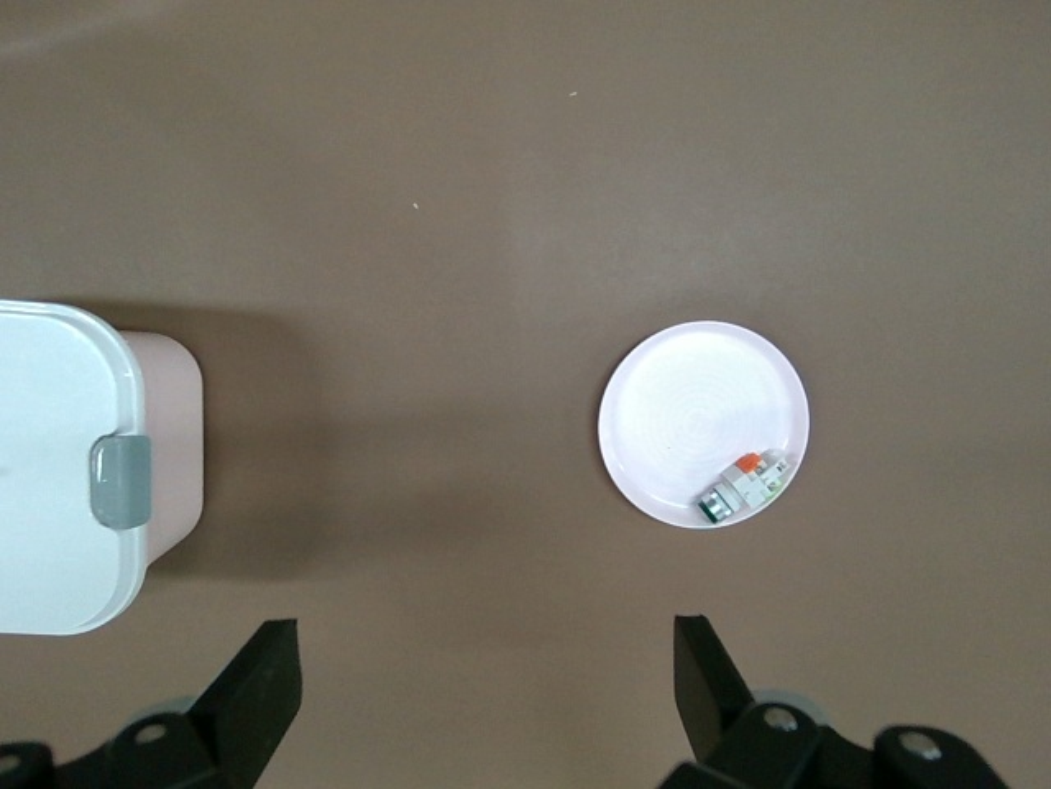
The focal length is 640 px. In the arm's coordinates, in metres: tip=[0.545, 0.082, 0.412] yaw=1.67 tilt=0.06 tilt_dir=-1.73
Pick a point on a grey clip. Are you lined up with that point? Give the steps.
Grey clip: at (117, 482)
Spot straight below the gripper: (537, 416)
Offset right in the picture ≈ -0.285 m
Offset up in the picture ≈ -0.022 m
Picture right, in the arm's axes = (cos(yaw), sin(yaw)) = (cos(1.67), sin(1.67)) = (-0.099, 0.995)
Picture up, in the arm's axes = (-sin(yaw), cos(yaw)) = (-0.995, -0.099)
Move = offset right × picture right + offset up × picture up = -0.285 × (-0.099, 0.995) + (-0.022) × (-0.995, -0.099) = (0.050, -0.281) m
Target = tip + move = (0.545, 0.082) + (0.050, -0.281) = (0.595, -0.199) m
Length of the move = √(0.050² + (-0.281)²) = 0.285 m
Lined up (within 0.02 m)? 0.285 ≥ 0.02, so no
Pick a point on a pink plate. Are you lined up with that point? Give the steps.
Pink plate: at (690, 413)
Spot straight below the gripper: (537, 416)
Offset right in the picture ≈ 0.137 m
Offset up in the picture ≈ 0.001 m
Picture right, in the arm's axes = (cos(yaw), sin(yaw)) = (cos(1.67), sin(1.67)) = (-0.099, 0.995)
Picture up, in the arm's axes = (-sin(yaw), cos(yaw)) = (-0.995, -0.099)
Move = offset right × picture right + offset up × picture up = 0.137 × (-0.099, 0.995) + 0.001 × (-0.995, -0.099) = (-0.015, 0.136) m
Target = tip + move = (0.545, 0.082) + (-0.015, 0.136) = (0.530, 0.218) m
Length of the move = √((-0.015)² + 0.136²) = 0.137 m
Lined up (within 0.02 m)? 0.137 ≥ 0.02, so no
